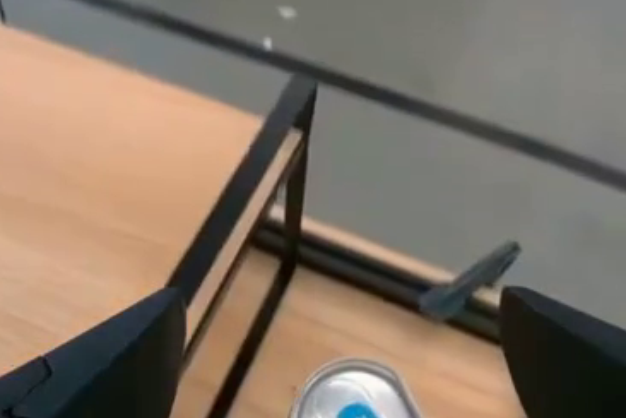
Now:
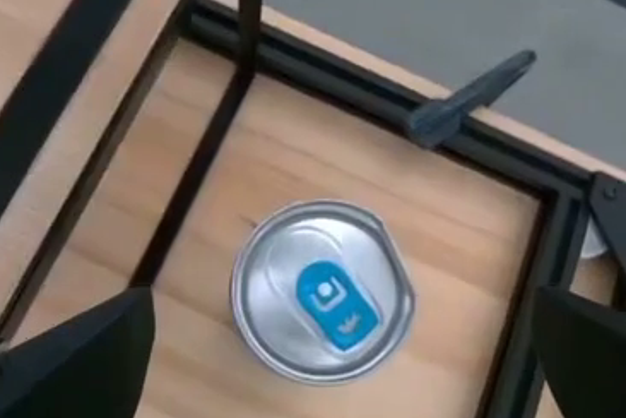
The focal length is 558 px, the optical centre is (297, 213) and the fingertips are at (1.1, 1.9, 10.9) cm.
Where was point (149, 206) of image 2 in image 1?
[212, 379]
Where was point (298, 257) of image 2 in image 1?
[337, 401]
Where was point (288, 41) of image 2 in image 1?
[321, 243]
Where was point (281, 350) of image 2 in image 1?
out of view
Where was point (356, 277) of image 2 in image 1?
[380, 414]
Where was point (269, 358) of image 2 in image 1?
out of view
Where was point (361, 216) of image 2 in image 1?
[382, 370]
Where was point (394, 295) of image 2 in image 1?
out of view
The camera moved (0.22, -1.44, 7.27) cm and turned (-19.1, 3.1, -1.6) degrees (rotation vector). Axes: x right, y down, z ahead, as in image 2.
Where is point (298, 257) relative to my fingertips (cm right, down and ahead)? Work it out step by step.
Same point in image 1: (337, 401)
Lens distortion: small
Corrected for the turn = (337, 401) rotated by (19.1, -3.1, 1.6) degrees = (303, 209)
Parallax in y = 209 - 257 = -48 px
Pixels from centre = 209 - 213 = -4 px
Depth = (focal length × move down - pixels from centre × move ahead) / parallax = (558 × (-1.44) - (-4) × 7.27) / (-48) = (-803.52 - (-29.08)) / (-48) = -774.44 / (-48) = 16.1 cm
Right of the camera = (x - centre x) × depth / focal length = (298 - 297) × 16.1 / 558 = 0.0 cm
Down from the camera = (y - centre y) × depth / focal length = (257 - 213) × 16.1 / 558 = 1.3 cm
From the fingertips = (right, down, depth) - fingertips = (0.0, 1.3, 16.1) - (1.1, 1.9, 10.9) = (-1.1, -0.6, 5.2) cm
Between the fingers? no
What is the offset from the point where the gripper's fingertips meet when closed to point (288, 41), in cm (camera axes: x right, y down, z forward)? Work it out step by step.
Same point in image 1: (321, 243)
Lens distortion: small
Corrected for the turn = (321, 243) rotated by (19.1, -3.1, 1.6) degrees = (293, 53)
Parallax in y = 53 - 41 = 12 px
Pixels from centre = 53 - 213 = -160 px
Depth = (focal length × move down - pixels from centre × move ahead) / parallax = (558 × (-1.44) - (-160) × 7.27) / 12 = (-803.52 - (-1163.2)) / 12 = 359.68 / 12 = 30.0 cm
Right of the camera = (x - centre x) × depth / focal length = (288 - 297) × 30.0 / 558 = -0.5 cm
Down from the camera = (y - centre y) × depth / focal length = (41 - 213) × 30.0 / 558 = -9.2 cm
From the fingertips = (right, down, depth) - fingertips = (-0.5, -9.2, 30.0) - (1.1, 1.9, 10.9) = (-1.6, -11.1, 19.1) cm
Between the fingers? no
